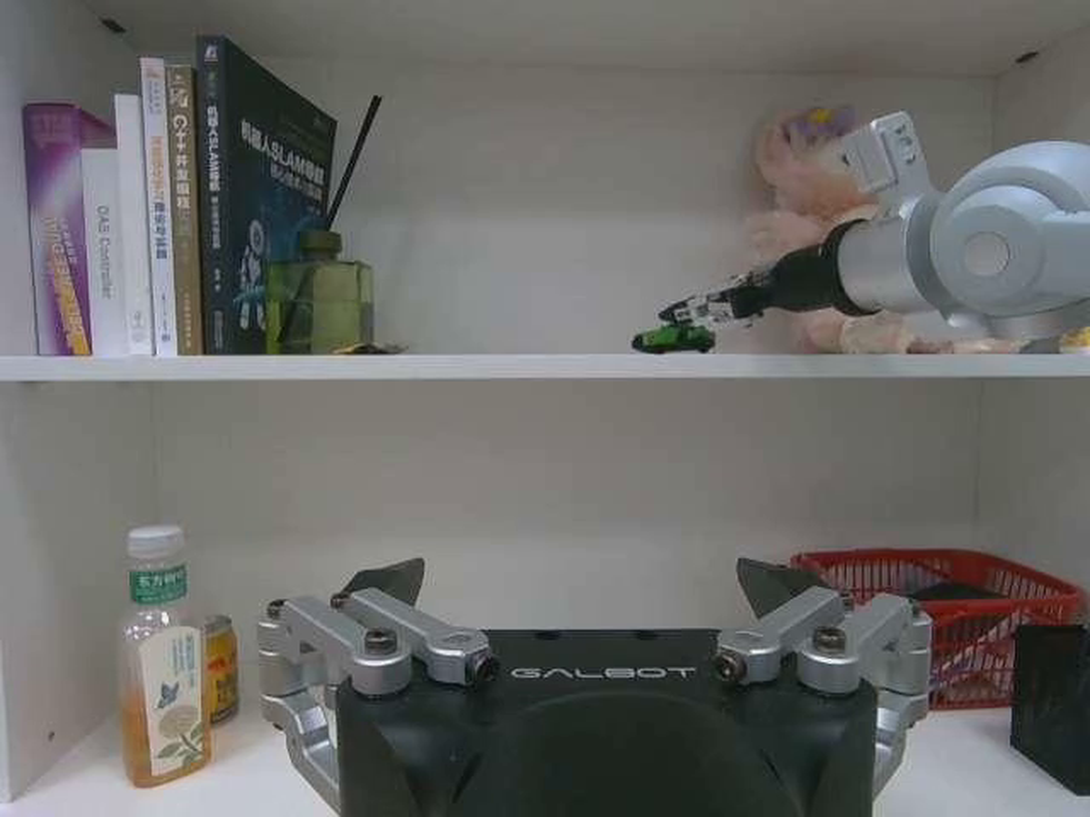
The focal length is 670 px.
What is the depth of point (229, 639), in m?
0.641
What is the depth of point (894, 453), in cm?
80.6
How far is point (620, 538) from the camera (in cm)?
78.9
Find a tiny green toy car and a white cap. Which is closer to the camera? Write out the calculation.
Tiny green toy car: at (668, 339), depth ≈ 60.2 cm
White cap: at (157, 540), depth ≈ 54.3 cm
Compare the depths: 54.3 < 60.2
Closer: white cap
